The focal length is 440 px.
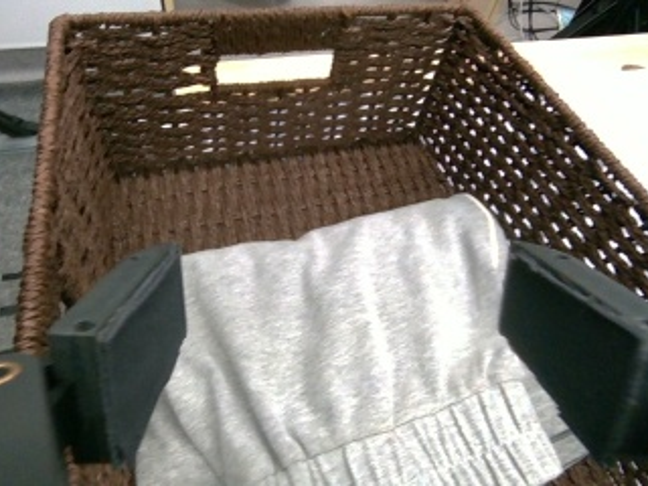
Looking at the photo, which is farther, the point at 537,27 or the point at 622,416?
the point at 537,27

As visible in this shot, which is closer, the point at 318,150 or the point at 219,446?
the point at 219,446

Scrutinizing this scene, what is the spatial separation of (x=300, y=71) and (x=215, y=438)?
1.191ft

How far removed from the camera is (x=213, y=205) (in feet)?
1.022

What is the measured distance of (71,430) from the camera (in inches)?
2.52

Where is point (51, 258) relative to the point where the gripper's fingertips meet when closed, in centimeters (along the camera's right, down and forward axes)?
(-10.3, -0.1, 4.0)

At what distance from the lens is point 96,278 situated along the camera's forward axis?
0.711ft

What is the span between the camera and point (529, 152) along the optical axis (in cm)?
27.1

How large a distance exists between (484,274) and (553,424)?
0.270 feet

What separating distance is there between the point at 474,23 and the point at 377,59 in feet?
0.217

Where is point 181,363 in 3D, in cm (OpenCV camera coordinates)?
(-7.0, 5.9, 21.0)

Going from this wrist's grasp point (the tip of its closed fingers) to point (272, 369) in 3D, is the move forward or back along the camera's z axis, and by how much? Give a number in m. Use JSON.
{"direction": "forward", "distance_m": 0.095}

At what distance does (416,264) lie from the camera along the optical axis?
0.252 m

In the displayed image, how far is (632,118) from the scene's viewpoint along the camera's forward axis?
464 millimetres

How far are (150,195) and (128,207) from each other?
1.8 centimetres

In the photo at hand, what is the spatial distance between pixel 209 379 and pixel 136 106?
0.183m

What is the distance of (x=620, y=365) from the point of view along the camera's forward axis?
0.227 ft

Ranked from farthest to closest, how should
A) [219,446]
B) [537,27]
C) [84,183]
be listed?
[537,27]
[84,183]
[219,446]

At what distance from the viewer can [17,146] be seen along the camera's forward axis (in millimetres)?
1100

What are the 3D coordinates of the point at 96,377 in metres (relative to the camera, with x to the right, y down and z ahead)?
(-0.034, 0.020, 0.062)

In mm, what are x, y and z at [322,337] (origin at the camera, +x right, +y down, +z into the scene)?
(-1, 46, 217)

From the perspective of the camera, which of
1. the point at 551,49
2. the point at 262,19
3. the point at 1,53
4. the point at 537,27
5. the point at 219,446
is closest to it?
the point at 219,446

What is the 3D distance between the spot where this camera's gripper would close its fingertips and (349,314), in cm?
11.5

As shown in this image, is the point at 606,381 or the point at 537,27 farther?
the point at 537,27

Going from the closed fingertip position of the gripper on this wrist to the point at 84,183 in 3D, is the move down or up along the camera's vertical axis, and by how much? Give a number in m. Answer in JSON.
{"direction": "up", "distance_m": 0.037}

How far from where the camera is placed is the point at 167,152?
0.314 meters

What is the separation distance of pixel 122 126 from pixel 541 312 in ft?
0.920
